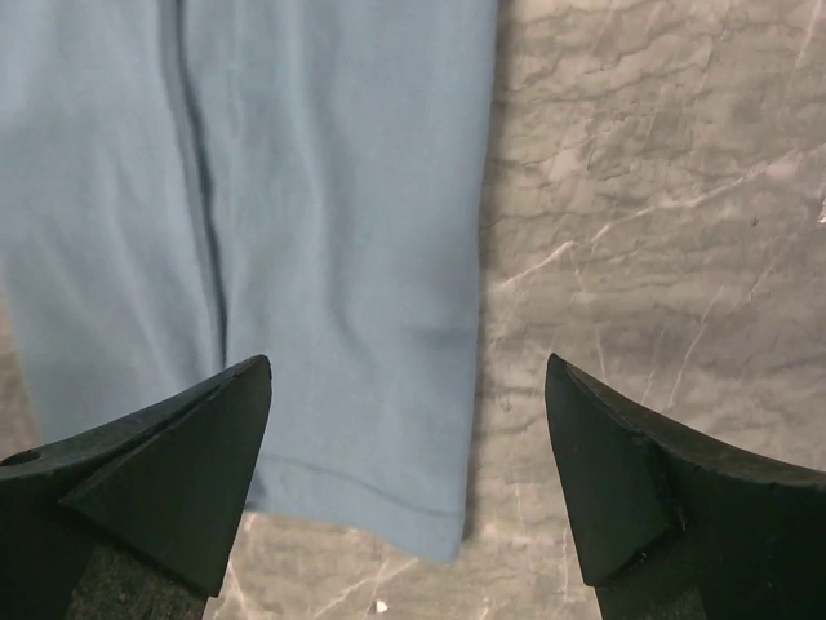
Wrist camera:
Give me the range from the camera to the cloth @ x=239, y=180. I'd say 22.1 cm.
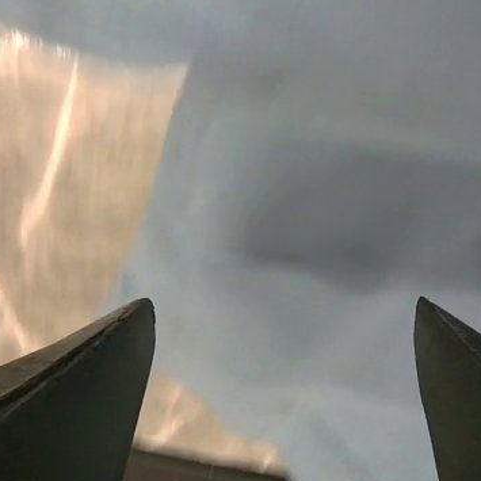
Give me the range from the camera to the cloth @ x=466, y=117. I'd say 14.5 cm.
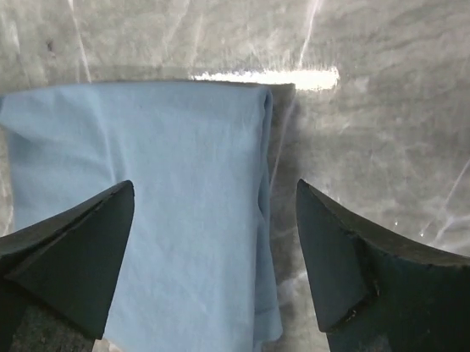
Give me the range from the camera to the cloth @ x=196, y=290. I'd say 23.4 cm.
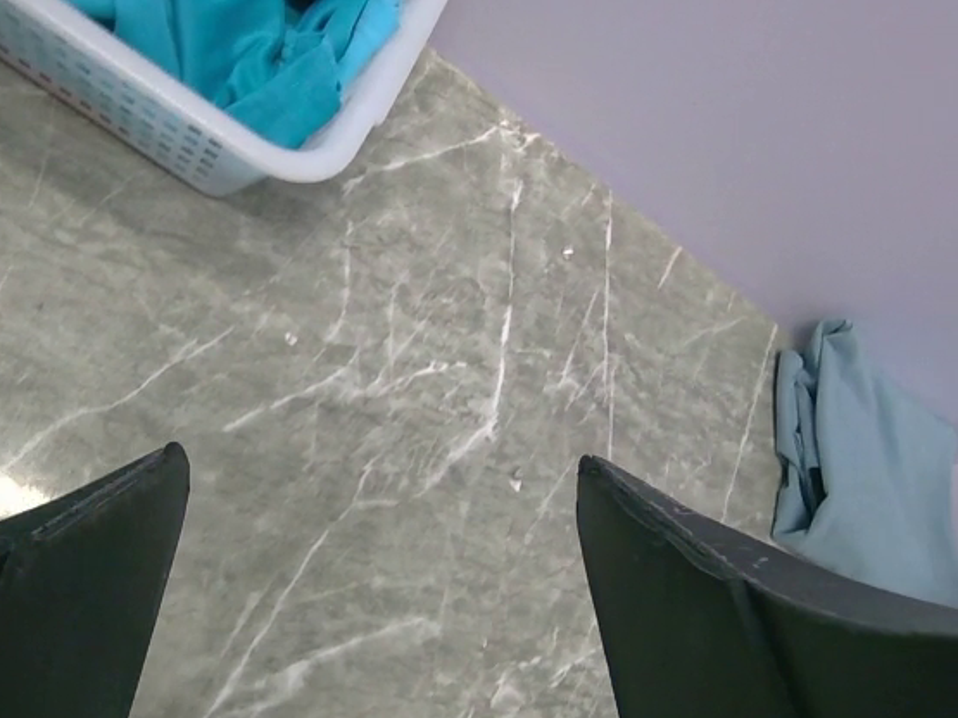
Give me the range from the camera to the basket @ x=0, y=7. I'd say 27.5 cm.
